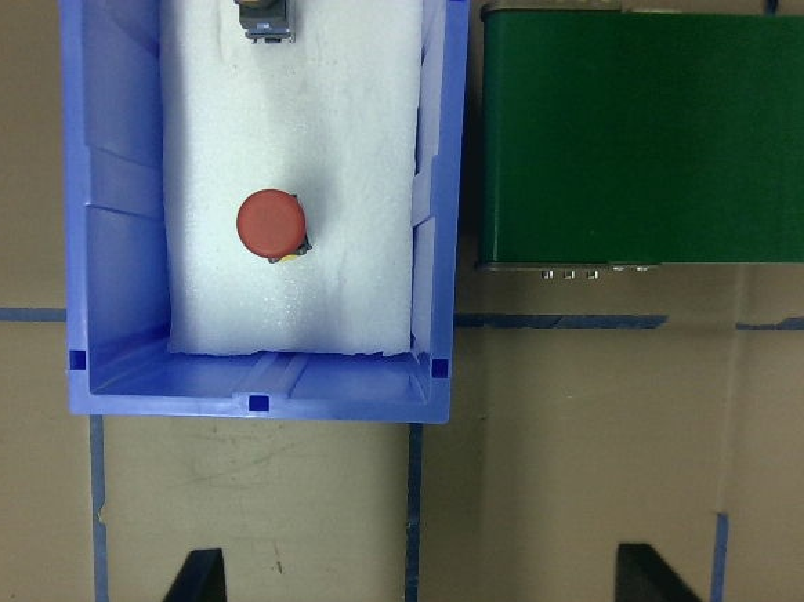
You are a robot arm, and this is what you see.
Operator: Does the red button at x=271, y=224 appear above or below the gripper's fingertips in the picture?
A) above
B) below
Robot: A)
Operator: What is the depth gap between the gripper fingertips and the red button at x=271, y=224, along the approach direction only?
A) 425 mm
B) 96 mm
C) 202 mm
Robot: C)
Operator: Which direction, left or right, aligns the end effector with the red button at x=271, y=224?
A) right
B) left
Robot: B)
